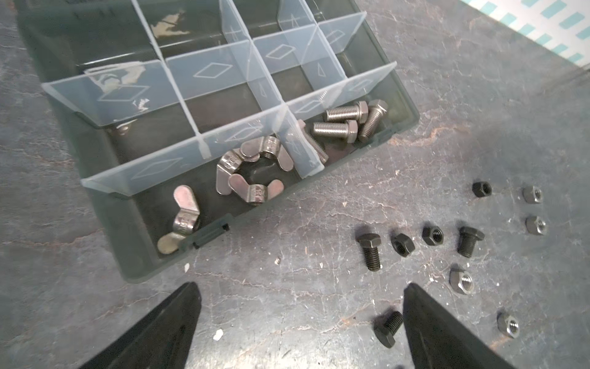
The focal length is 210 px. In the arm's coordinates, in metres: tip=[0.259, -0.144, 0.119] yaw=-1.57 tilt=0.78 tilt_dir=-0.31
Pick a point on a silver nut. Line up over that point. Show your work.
Silver nut: at (509, 327)
Spot straight below the gripper: (262, 267)
Error right in the picture ≈ 0.302 m
Error up in the picture ≈ -0.075 m
Picture right, in the arm's axes = (cos(yaw), sin(yaw)) = (cos(-1.57), sin(-1.57)) = (0.001, -1.000)
Picture up, in the arm's axes = (-sin(yaw), cos(yaw)) = (1.000, 0.001)
Move = error right × picture right + error up × picture up = 0.302 × (0.001, -1.000) + (-0.075) × (1.000, 0.001) = (-0.075, -0.302) m
Target = tip + move = (0.259, -0.144) + (-0.075, -0.302) = (0.184, -0.446) m
Length of the move = √((-0.075)² + (-0.302)²) = 0.311 m
Lined up before the move (within 0.02 m)? 0.311 ≥ 0.02, so no
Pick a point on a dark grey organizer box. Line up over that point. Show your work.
Dark grey organizer box: at (163, 117)
Spot straight below the gripper: (262, 267)
Error right in the picture ≈ -0.101 m
Error up in the picture ≈ 0.131 m
Picture right, in the arm's axes = (cos(yaw), sin(yaw)) = (cos(-1.57), sin(-1.57)) = (0.001, -1.000)
Picture up, in the arm's axes = (-sin(yaw), cos(yaw)) = (1.000, 0.001)
Move = error right × picture right + error up × picture up = -0.101 × (0.001, -1.000) + 0.131 × (1.000, 0.001) = (0.131, 0.101) m
Target = tip + move = (0.259, -0.144) + (0.131, 0.101) = (0.390, -0.043) m
Length of the move = √(0.131² + 0.101²) = 0.165 m
Lined up before the move (within 0.02 m)? 0.165 ≥ 0.02, so no
